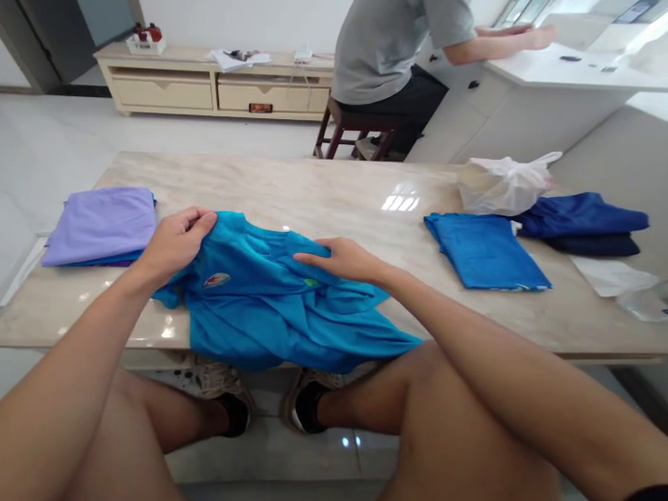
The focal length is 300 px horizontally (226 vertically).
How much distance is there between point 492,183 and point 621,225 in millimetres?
297

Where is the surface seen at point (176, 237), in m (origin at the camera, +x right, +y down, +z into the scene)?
(-0.182, -0.019, 0.316)

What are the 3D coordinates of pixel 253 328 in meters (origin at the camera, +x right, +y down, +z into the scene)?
(-0.132, 0.165, 0.476)

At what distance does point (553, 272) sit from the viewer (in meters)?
0.752

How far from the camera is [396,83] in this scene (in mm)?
1091

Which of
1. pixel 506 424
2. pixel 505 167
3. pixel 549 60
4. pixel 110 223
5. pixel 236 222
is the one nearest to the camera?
pixel 506 424

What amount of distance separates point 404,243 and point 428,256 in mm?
58

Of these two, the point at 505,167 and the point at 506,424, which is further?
the point at 505,167

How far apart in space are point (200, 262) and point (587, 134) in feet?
4.190

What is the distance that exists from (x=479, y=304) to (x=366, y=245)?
0.816 ft

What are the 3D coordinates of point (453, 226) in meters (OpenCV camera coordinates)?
(0.258, -0.075, 0.750)

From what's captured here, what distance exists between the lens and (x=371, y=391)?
0.500m

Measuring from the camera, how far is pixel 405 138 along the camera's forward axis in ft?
4.727

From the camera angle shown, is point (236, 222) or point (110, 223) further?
point (110, 223)

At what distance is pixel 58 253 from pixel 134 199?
0.197 m

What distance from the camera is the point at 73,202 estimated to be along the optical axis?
52.0cm

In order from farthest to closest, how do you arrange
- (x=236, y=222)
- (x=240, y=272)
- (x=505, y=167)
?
1. (x=505, y=167)
2. (x=240, y=272)
3. (x=236, y=222)

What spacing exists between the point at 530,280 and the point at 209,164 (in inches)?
32.43

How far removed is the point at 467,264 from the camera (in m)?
0.690

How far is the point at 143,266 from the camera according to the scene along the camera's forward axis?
0.943 feet

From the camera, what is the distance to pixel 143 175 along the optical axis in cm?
69.4

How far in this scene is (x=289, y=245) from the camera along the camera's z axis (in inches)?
20.46

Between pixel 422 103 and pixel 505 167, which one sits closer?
pixel 505 167
